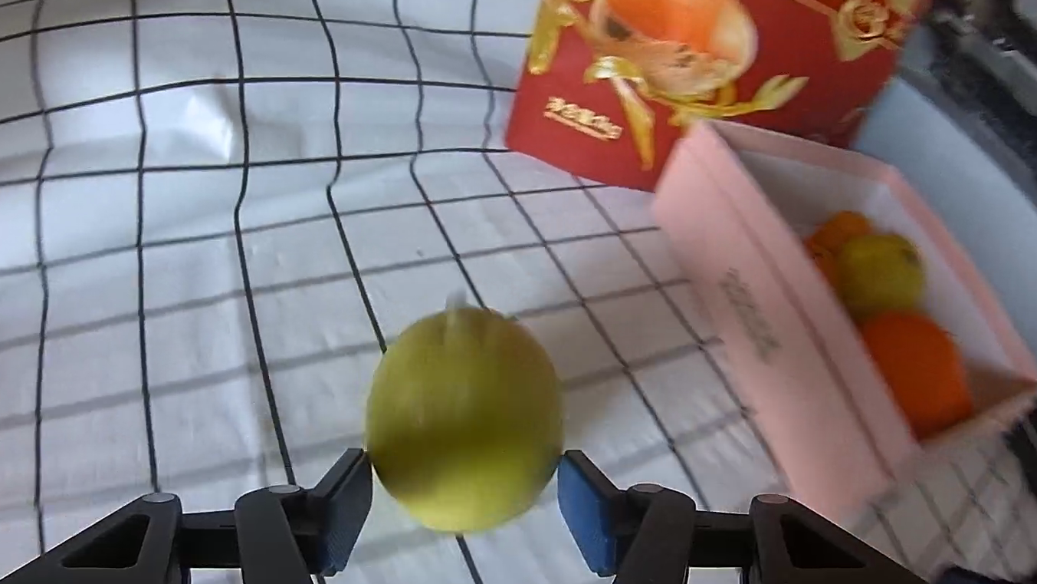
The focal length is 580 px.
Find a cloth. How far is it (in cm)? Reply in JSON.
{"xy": [75, 200], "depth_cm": 19.9}
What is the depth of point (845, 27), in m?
0.24
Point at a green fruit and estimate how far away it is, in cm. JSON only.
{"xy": [463, 420], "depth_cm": 12.8}
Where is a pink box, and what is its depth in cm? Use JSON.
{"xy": [751, 308], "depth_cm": 23.9}
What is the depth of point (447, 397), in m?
0.13
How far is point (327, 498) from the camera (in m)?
0.10
